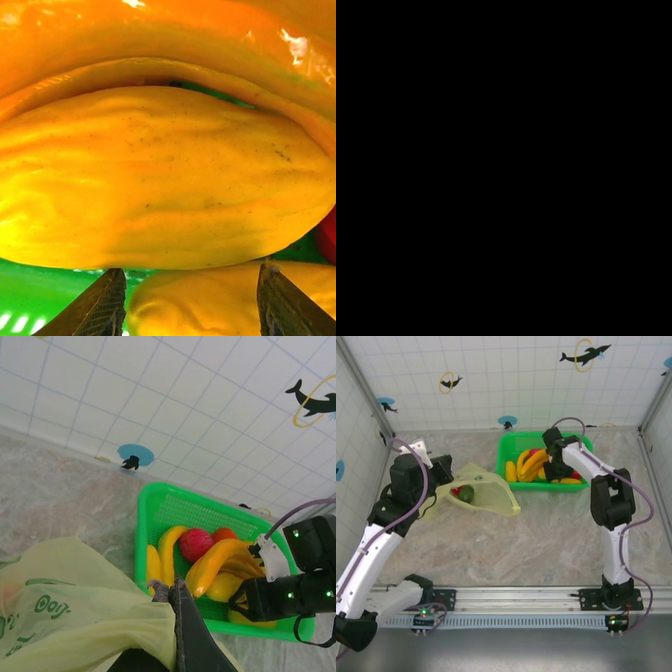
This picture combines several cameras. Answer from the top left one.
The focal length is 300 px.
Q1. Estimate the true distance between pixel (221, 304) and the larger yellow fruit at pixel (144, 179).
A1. around 5.4 centimetres

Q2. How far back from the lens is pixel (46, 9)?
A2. around 6.3 centimetres

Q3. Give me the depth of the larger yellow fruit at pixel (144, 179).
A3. around 8.1 centimetres

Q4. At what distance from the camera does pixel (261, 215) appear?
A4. around 9.0 centimetres

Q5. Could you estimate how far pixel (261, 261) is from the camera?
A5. around 11.3 centimetres

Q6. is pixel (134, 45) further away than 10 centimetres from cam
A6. no

